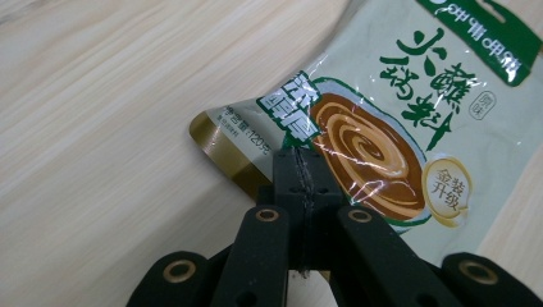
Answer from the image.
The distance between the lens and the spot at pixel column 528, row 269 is 124 millimetres.
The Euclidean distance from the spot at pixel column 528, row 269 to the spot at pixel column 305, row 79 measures 132 millimetres.
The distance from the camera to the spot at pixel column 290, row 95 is 125 millimetres.
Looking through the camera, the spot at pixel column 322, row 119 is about 113 millimetres away.
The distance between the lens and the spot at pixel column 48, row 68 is 121 millimetres.
